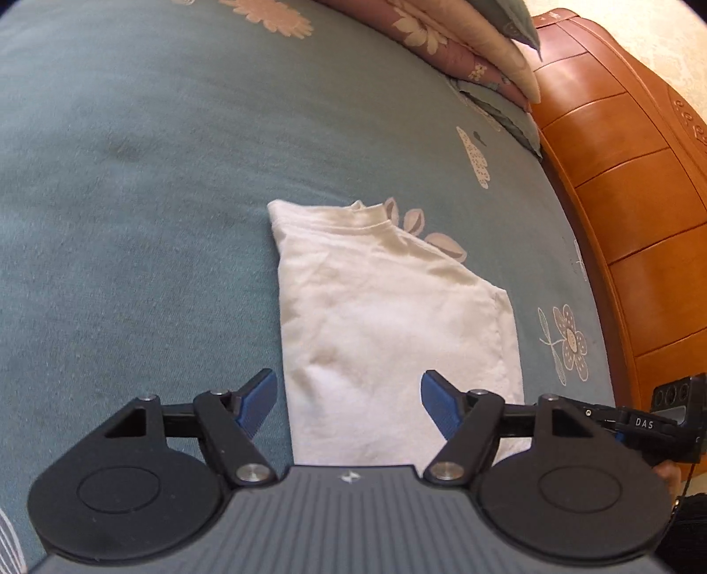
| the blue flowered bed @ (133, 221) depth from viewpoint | 153 mm |
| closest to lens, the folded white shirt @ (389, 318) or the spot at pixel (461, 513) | The spot at pixel (461, 513) |
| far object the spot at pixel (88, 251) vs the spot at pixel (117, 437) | The spot at pixel (88, 251) |
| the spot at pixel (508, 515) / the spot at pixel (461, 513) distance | 9 mm |
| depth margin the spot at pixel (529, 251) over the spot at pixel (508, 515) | 469 mm |
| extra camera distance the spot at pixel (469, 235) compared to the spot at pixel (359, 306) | 149 mm |
